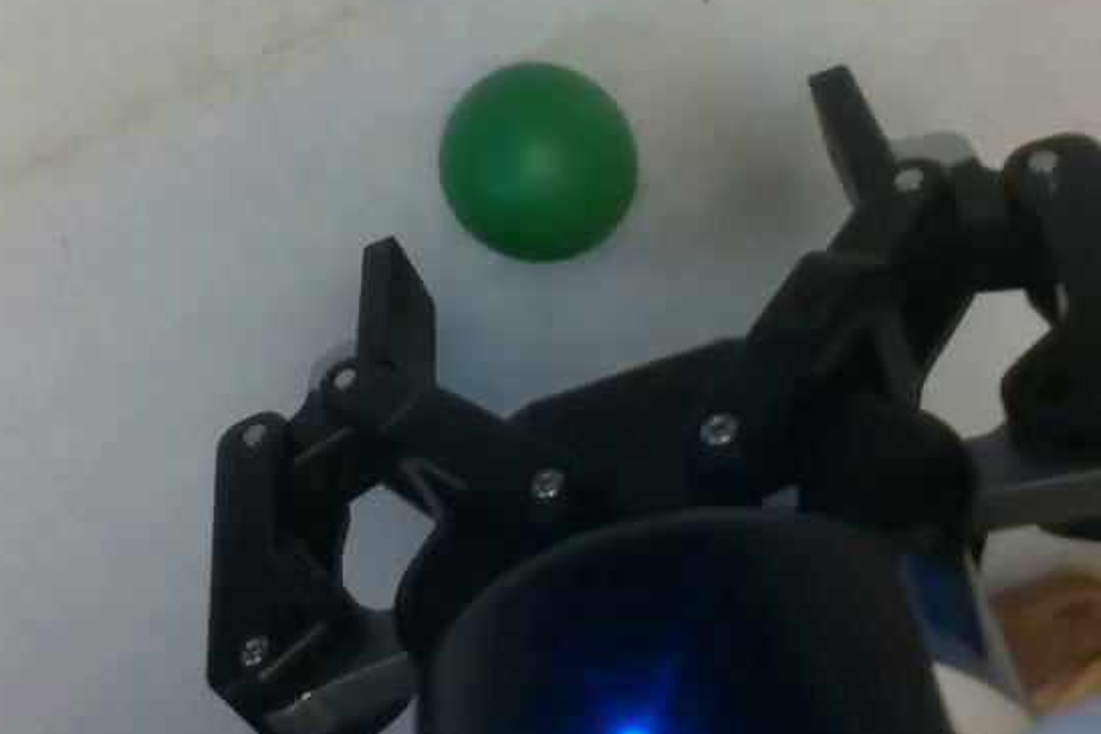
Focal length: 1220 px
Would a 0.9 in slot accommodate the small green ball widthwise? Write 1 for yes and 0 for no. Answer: 0
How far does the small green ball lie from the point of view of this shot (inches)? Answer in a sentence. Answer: The small green ball has a depth from the camera of 9.9 in.
